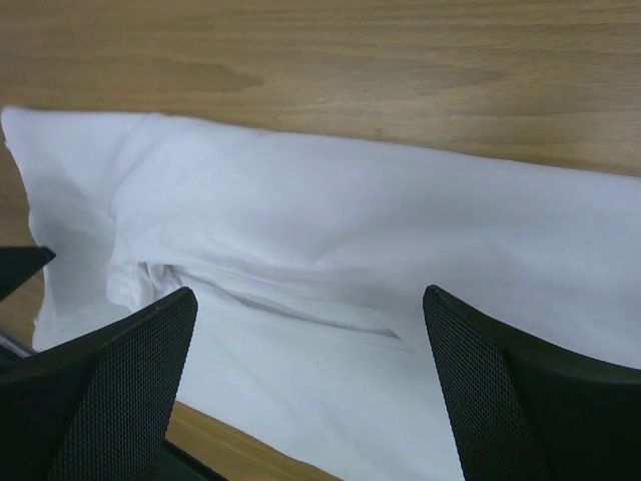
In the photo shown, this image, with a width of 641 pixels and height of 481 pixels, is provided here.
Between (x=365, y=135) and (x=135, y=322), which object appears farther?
(x=365, y=135)

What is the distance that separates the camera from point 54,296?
1.252 feet

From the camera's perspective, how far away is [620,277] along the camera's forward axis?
0.169 m

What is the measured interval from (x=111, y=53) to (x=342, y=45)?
0.202 m

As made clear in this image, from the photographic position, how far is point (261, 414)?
0.958 ft

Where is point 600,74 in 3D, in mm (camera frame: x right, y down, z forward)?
(114, -69, 159)

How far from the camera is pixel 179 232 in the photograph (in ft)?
0.910

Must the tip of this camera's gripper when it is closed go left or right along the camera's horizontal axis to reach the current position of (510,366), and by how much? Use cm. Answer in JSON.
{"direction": "right", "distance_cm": 4.4}

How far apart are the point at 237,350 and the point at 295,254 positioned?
9.6 centimetres

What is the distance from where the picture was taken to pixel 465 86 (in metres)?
0.185

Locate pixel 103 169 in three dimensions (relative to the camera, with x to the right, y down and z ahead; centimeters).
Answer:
(-18.3, -6.1, 32.5)

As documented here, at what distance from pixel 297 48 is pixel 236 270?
147 millimetres

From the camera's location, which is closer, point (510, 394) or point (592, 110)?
point (510, 394)

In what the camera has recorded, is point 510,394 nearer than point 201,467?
Yes

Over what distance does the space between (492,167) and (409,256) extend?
6.1 cm

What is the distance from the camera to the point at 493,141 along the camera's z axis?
0.183m

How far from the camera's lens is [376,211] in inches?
8.60

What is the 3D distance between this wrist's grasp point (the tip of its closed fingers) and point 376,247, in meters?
0.083

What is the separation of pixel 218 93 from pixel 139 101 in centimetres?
8.2

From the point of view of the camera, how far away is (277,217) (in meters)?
0.248

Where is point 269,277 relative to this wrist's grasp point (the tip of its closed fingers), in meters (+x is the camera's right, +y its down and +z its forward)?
(-0.030, 0.003, 0.115)

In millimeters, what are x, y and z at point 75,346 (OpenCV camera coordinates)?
(-58, 24, 91)

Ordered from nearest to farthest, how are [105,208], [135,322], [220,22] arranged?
[135,322], [220,22], [105,208]

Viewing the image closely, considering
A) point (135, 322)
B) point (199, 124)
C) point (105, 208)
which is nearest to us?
point (135, 322)

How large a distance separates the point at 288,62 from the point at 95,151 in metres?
0.200

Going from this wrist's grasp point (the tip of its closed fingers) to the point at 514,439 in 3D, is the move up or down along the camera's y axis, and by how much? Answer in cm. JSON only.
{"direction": "down", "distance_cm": 2.0}

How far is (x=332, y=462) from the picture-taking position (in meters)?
0.268
